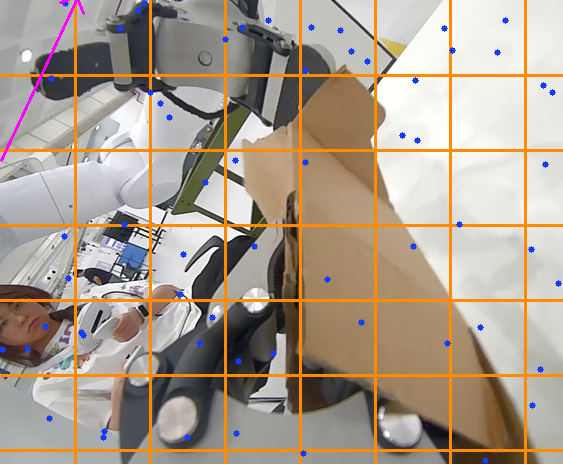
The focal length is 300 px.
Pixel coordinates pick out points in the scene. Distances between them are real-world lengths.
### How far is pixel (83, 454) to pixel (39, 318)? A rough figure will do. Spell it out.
Seventy centimetres

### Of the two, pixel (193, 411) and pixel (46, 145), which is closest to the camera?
Pixel (193, 411)

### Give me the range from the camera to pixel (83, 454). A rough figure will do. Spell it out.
Thirty-six centimetres

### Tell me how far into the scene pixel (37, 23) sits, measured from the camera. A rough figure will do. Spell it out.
Four hundred forty-one centimetres

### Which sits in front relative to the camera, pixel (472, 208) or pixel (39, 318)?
Pixel (472, 208)

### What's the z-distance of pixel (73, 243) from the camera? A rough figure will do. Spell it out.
Five hundred fifty-five centimetres

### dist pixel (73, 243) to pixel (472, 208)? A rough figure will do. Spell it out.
Six hundred sixty-three centimetres

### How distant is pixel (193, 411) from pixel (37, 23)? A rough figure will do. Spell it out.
Six hundred seventy-four centimetres

